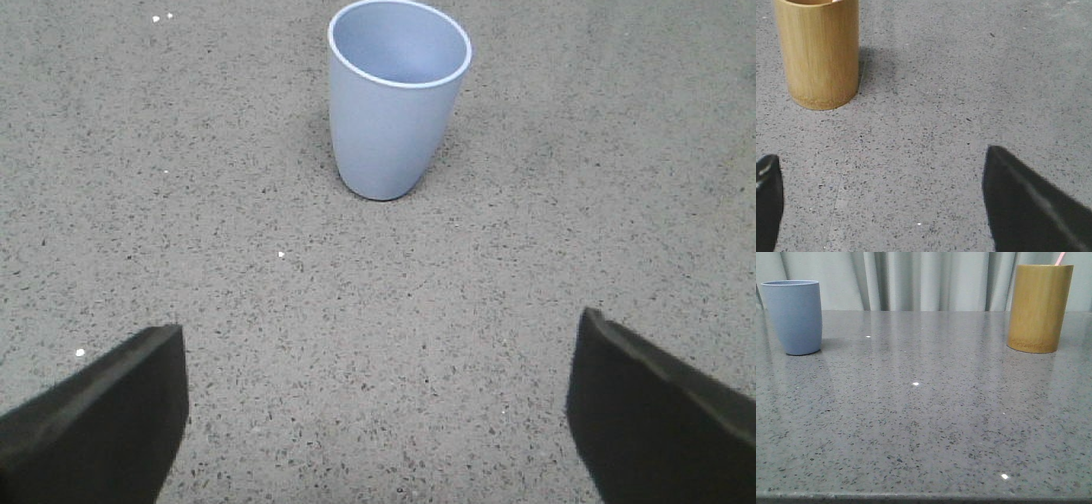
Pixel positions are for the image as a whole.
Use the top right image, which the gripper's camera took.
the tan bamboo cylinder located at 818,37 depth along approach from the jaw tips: 235 mm
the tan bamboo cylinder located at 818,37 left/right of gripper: left
